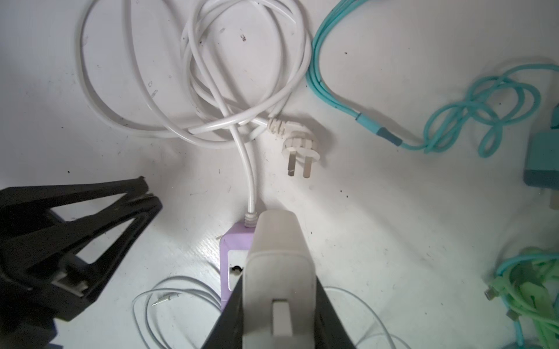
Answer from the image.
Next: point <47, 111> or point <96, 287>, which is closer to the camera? Point <96, 287>.
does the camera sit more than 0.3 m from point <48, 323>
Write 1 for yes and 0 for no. 0
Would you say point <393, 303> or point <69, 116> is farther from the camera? Point <69, 116>.
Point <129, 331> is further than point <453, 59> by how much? Approximately 0.03 m.
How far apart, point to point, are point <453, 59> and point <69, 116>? Approximately 0.40 m.
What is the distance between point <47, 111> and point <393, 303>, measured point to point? Approximately 0.42 m.
